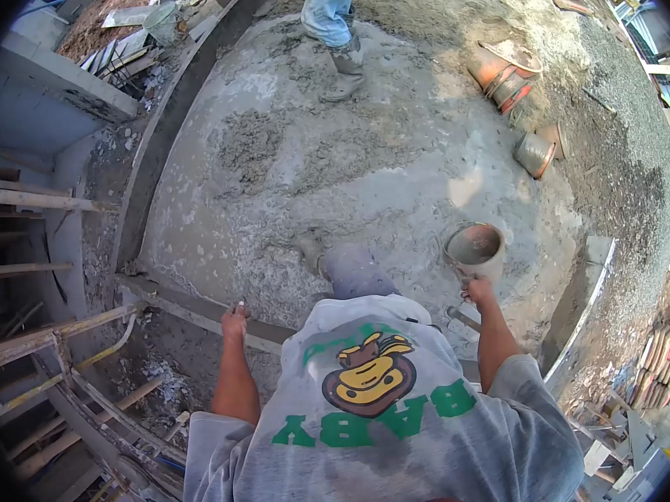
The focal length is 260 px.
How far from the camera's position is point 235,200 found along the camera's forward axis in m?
1.097

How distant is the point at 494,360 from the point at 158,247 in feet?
4.643

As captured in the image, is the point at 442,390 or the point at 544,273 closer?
the point at 442,390

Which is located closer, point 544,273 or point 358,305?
point 358,305

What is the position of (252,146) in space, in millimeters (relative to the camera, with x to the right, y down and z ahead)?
(-364, -461, 1035)

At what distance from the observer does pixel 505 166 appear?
44.41 inches

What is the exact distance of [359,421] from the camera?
0.197m

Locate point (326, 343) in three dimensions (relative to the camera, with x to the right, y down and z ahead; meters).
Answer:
(-0.013, 0.144, 0.386)

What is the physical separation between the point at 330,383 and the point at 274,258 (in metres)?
0.955

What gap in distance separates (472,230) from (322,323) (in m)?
0.937

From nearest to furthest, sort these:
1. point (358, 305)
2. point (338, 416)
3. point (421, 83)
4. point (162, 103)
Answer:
point (338, 416)
point (358, 305)
point (162, 103)
point (421, 83)

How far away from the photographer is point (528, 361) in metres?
0.267

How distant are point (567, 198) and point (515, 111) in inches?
25.80

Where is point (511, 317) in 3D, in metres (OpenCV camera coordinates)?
(0.974, 0.369, 1.158)

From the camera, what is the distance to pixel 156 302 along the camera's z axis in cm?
93.1

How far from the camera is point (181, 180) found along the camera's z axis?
1085 millimetres

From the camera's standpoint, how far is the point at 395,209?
1181 mm

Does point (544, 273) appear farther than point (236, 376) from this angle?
Yes

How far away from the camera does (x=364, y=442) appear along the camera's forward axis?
0.558ft

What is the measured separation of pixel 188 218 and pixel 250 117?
0.563 meters

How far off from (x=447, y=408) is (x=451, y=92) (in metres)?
1.445

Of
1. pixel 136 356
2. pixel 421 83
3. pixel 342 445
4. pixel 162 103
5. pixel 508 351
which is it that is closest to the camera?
pixel 342 445

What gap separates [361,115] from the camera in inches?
45.53
